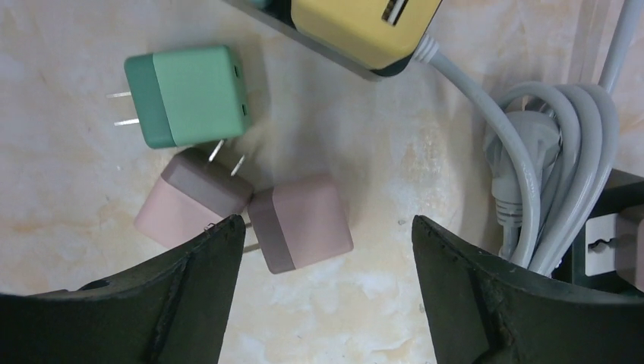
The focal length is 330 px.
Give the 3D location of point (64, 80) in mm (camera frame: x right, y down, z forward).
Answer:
(-132, -51, 163)

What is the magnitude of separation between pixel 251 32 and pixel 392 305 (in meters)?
0.177

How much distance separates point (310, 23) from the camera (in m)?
0.110

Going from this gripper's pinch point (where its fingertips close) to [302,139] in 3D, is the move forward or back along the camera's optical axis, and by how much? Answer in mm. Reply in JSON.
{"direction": "forward", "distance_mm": 27}

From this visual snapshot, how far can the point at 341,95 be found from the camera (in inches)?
6.74

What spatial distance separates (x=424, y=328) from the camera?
0.213m

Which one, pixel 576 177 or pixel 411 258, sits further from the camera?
pixel 411 258

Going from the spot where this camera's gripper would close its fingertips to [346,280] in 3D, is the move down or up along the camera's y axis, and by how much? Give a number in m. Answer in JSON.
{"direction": "down", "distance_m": 0.041}

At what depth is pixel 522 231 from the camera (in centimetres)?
15.6

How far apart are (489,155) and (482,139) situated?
18 mm

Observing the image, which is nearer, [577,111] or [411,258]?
[577,111]

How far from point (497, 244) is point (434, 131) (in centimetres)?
8.3

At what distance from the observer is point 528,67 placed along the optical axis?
0.172m

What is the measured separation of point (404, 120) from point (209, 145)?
105mm

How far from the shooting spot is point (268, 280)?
198mm

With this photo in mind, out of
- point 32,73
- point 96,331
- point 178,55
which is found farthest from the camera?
point 32,73

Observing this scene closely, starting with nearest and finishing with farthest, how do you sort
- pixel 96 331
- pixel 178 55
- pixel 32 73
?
1. pixel 96 331
2. pixel 178 55
3. pixel 32 73

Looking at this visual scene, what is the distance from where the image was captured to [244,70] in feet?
0.543

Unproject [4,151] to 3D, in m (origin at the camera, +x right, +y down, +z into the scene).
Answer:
(-0.170, -0.016, 0.170)

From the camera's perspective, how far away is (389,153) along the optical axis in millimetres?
181

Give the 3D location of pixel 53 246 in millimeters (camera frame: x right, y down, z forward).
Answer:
(-157, 37, 186)

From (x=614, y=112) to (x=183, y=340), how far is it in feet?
0.600

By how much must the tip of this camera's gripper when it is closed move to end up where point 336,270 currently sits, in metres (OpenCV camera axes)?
(0.005, 0.034, 0.049)

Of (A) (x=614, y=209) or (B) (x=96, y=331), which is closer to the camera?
(B) (x=96, y=331)

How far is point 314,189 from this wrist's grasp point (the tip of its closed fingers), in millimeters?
20

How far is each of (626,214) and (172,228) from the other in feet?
0.728

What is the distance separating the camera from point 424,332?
0.702 ft
